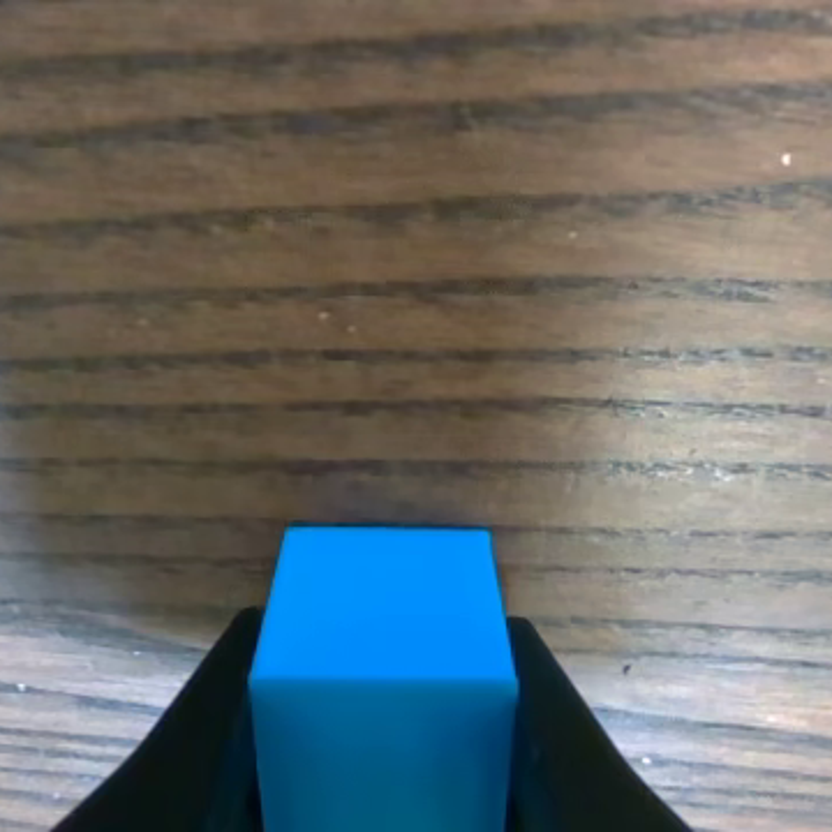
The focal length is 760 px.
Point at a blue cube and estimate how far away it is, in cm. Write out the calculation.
Location: (382, 685)
Endpoints: (250, 679), (516, 679)
Apparent span = 516 - 250 = 266 px
True span ≈ 2.6 cm
Depth = focal length * true span / apparent span = 760 * 2.6 / 266 = 7.4 cm
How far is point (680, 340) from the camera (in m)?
0.085
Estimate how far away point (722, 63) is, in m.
0.074
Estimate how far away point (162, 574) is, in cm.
10.0
